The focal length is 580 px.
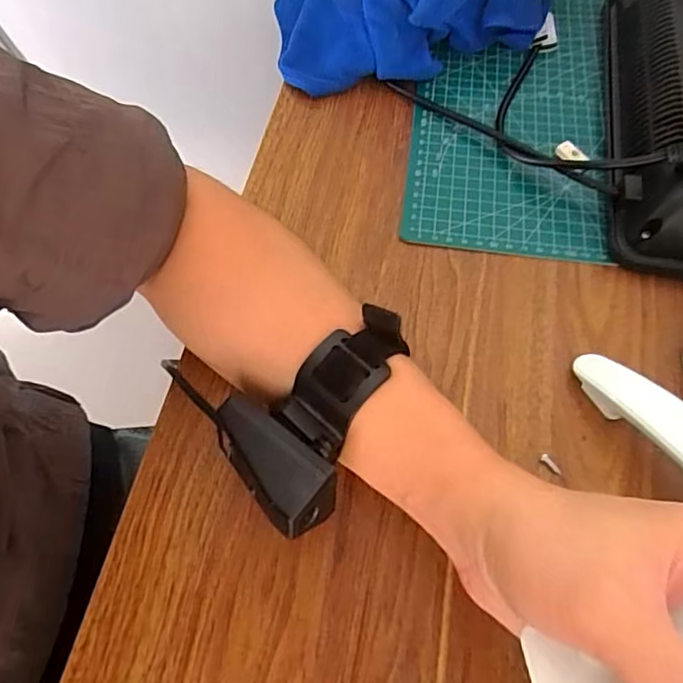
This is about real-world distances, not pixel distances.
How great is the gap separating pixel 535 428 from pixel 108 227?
0.828 feet

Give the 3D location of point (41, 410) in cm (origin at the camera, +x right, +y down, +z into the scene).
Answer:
(-22.6, 4.7, 45.1)

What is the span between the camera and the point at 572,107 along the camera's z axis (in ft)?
1.401

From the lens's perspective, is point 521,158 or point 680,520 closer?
point 680,520

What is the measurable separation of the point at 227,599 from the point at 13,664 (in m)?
0.139

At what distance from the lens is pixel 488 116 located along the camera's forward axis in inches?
16.52

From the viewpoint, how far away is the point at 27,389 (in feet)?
1.526

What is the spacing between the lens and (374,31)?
0.408 meters

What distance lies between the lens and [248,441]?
0.283 metres

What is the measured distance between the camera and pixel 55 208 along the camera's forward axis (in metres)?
0.236

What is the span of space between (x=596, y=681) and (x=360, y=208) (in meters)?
0.285

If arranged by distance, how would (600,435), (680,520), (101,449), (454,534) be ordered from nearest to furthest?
(680,520)
(454,534)
(600,435)
(101,449)

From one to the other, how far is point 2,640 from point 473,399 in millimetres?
292

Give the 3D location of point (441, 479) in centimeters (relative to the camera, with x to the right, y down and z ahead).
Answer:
(4.3, 5.7, 26.3)

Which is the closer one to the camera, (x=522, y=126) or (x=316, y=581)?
(x=316, y=581)

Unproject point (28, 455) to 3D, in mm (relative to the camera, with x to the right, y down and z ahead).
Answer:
(-211, 72, 410)

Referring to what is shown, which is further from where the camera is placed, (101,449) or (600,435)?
(101,449)

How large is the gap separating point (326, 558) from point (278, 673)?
0.173 feet

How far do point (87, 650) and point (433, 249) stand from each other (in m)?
0.290

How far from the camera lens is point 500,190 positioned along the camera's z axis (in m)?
0.397

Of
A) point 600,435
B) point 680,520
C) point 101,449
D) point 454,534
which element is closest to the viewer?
point 680,520

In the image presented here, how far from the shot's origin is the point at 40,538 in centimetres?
38.5

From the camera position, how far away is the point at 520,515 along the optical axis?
24.2 centimetres
